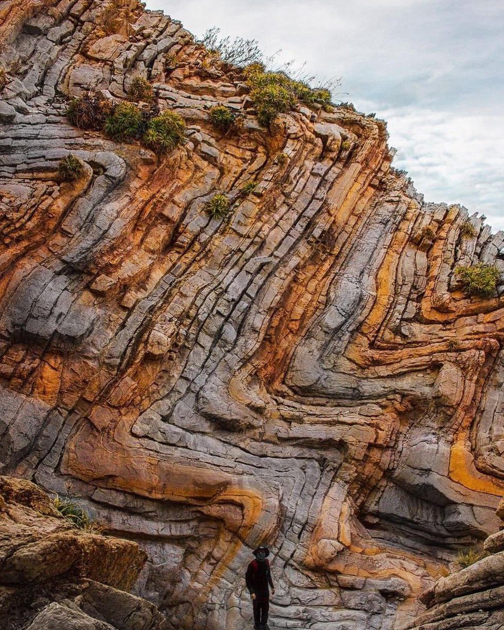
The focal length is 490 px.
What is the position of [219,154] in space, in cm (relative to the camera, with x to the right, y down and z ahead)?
(-136, -660, 2007)

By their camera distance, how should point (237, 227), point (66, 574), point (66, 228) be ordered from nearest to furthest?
point (66, 574)
point (66, 228)
point (237, 227)

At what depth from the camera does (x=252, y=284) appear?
17559 millimetres

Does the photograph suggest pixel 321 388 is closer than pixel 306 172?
Yes

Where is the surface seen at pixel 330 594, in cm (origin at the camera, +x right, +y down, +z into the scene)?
(199, 712, 1224)

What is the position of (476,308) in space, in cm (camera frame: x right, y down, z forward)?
(809, -23, 1760)

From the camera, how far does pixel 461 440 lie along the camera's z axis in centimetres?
1497

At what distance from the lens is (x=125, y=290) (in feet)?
52.0

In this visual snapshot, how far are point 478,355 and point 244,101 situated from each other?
14.4m

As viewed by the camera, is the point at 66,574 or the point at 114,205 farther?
the point at 114,205

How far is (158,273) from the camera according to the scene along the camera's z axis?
16.8 metres

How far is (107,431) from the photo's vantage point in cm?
1381

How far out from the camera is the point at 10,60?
19585 millimetres

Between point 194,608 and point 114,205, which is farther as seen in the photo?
point 114,205

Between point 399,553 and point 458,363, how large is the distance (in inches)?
247

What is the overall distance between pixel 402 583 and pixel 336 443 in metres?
4.09

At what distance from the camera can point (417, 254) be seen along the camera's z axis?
67.2 feet

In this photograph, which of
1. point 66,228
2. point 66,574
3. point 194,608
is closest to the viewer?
point 66,574

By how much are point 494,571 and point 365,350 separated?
10109 millimetres

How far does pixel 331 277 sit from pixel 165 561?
11781 mm

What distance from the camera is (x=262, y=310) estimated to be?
1731 centimetres

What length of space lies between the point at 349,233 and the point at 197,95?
9.23m

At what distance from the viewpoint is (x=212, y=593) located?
1204 centimetres
